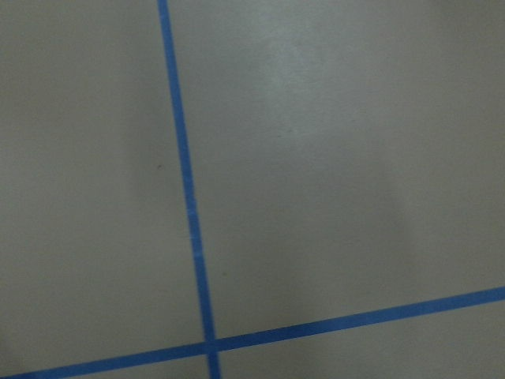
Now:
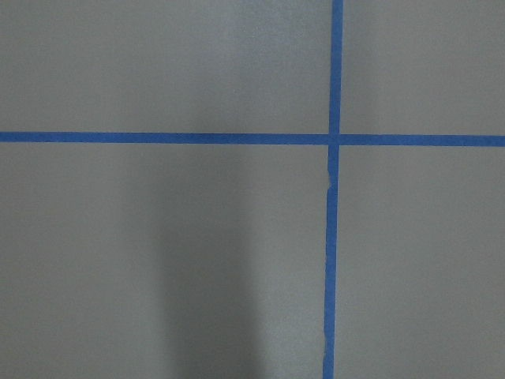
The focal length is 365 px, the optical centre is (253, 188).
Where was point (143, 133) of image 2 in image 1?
[476, 290]
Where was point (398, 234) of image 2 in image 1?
out of view
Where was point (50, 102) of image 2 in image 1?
[350, 276]
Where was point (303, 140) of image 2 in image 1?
out of view
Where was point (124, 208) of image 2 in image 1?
out of view
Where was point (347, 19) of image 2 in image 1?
out of view
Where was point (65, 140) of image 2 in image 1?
[381, 318]
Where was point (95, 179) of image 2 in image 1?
[433, 359]
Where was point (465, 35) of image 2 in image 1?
out of view
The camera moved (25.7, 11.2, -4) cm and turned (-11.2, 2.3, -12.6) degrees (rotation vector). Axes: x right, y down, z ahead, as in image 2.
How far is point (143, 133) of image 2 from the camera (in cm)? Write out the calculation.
In image 1: (476, 290)
Lens distortion: small
Without the rotation = (476, 290) rotated by (11.2, -2.3, 12.6) degrees = (429, 256)
Parallax in x = 429 - 143 = 286 px
Pixels from centre = 429 - 253 = 176 px
Depth = (focal length * move right - pixels from centre * move ahead) / parallax = (365 * 25.7 - 176 * (-4)) / 286 = (9380.5 - (-704)) / 286 = 10084.5 / 286 = 35.3 cm
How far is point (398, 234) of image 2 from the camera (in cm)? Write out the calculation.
In image 1: out of view, so can't triangulate
Depth by eye ≈ 33.7 cm
